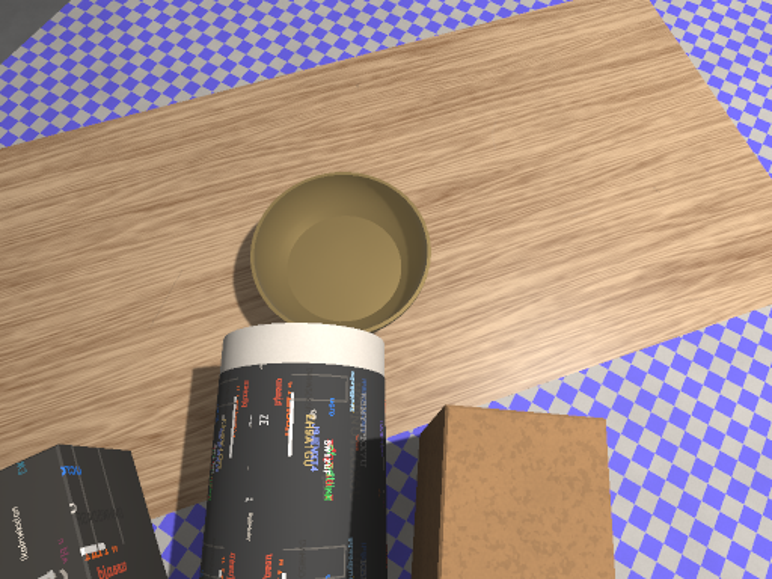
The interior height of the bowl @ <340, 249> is 2 cm.
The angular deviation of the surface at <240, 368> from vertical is 55°.
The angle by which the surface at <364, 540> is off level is 51°.
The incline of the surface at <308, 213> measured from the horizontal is 47°.
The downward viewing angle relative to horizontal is 70°.
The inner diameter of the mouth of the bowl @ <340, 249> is 8 cm.
